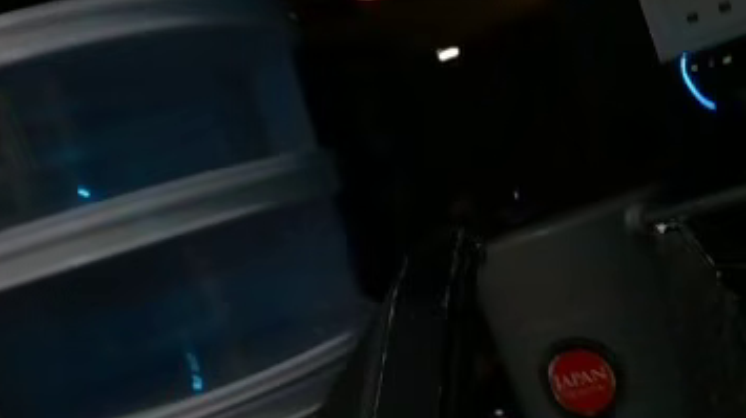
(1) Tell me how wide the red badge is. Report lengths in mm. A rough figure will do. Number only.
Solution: 39
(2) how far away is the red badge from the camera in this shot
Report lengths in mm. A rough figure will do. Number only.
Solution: 443
